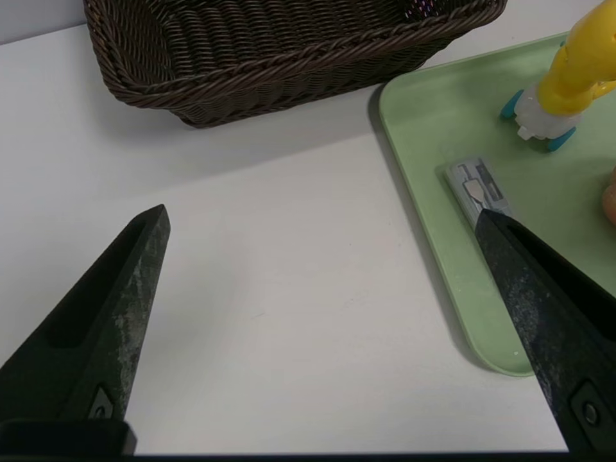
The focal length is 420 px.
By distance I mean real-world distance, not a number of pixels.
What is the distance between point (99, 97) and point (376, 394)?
0.369m

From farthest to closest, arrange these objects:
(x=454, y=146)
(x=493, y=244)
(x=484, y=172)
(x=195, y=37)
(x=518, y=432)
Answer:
(x=195, y=37) → (x=454, y=146) → (x=484, y=172) → (x=518, y=432) → (x=493, y=244)

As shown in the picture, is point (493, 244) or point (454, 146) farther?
point (454, 146)

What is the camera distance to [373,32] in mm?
290

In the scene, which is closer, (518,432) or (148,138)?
(518,432)

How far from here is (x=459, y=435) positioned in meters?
0.296

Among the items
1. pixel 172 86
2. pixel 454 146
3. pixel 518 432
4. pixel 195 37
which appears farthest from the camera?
pixel 195 37

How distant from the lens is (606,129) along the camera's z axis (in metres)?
0.371

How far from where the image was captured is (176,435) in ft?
0.980

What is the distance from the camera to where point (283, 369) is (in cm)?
31.2

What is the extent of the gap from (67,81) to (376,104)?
307mm

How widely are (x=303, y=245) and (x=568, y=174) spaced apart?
9.19 inches

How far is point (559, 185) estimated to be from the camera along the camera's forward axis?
13.99 inches

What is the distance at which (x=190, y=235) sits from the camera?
1.142 ft

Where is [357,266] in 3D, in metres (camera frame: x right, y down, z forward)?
(0.040, 0.029, 0.337)

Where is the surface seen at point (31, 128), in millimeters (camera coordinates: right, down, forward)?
(-266, -99, 385)

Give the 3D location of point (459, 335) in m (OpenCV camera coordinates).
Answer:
(0.115, 0.080, 0.319)

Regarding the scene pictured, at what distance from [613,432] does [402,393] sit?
25.0 cm

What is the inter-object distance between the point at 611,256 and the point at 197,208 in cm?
34.0

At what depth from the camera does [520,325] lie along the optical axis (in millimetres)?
102

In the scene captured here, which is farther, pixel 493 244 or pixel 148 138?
pixel 148 138

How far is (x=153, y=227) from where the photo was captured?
10.6 cm

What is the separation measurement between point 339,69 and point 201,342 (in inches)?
9.51
